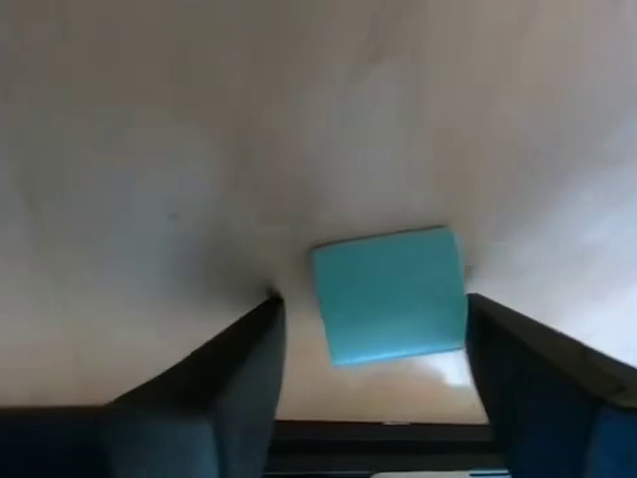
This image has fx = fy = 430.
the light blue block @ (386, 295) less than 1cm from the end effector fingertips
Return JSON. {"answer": false}
